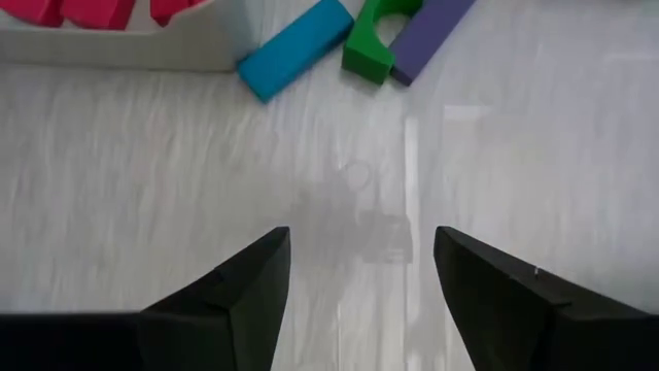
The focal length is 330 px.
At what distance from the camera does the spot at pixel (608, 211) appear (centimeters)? ~21.4 centimeters.
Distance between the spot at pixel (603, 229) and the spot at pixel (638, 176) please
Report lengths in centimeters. ~4.1 centimeters.
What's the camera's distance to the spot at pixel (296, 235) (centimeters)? ~21.2 centimeters.
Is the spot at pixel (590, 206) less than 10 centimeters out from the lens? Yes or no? No.
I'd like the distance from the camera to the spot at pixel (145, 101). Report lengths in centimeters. ~21.5 centimeters.
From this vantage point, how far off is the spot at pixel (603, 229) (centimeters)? ~21.3 centimeters.
